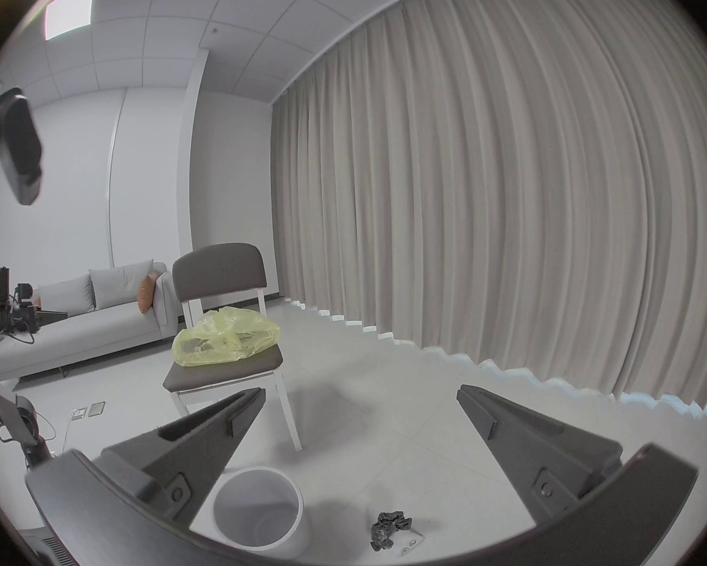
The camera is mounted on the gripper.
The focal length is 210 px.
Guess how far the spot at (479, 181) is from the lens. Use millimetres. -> 948
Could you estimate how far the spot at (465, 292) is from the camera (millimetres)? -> 1127
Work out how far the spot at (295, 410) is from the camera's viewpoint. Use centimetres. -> 92.4
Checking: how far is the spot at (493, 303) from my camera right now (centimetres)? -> 100.5
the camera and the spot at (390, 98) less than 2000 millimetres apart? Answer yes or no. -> Yes.
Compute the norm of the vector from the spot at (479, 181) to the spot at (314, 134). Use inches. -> 68.2
